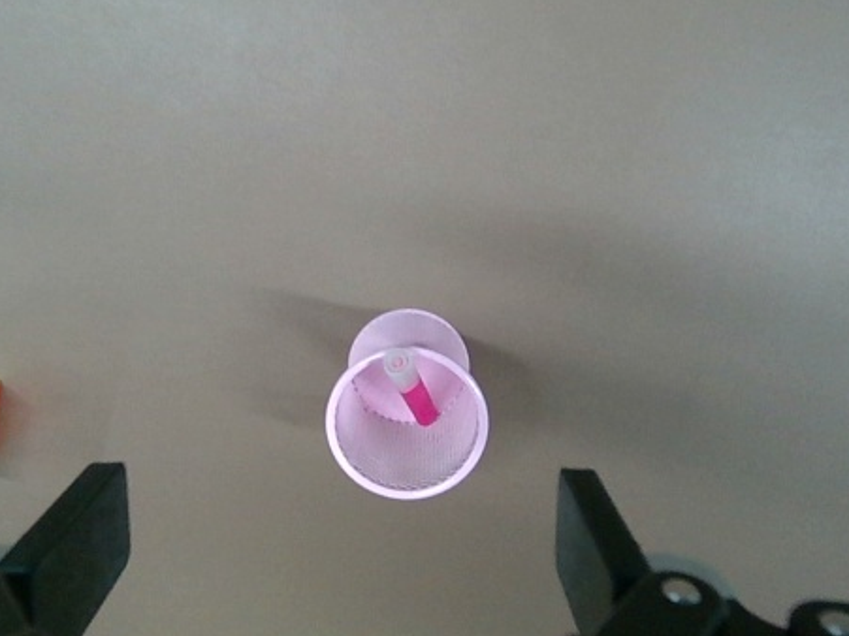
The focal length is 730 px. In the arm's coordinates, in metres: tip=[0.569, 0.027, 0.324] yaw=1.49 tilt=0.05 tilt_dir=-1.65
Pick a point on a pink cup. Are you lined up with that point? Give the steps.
Pink cup: at (405, 452)
Spot straight below the gripper: (398, 286)
Offset right in the picture ≈ 0.004 m
Offset up in the picture ≈ -0.100 m
Picture right, in the arm's axes = (cos(yaw), sin(yaw)) = (cos(1.49), sin(1.49)) = (0.081, 0.997)
Picture up, in the arm's axes = (-sin(yaw), cos(yaw)) = (-0.997, 0.081)
Move = offset right × picture right + offset up × picture up = 0.004 × (0.081, 0.997) + (-0.100) × (-0.997, 0.081) = (0.100, -0.004) m
New position = tip + move = (0.569, 0.027) + (0.100, -0.004) = (0.669, 0.023) m
Length of the move = √(0.100² + (-0.004)²) = 0.100 m
Lined up (within 0.02 m)? 0.100 ≥ 0.02, so no
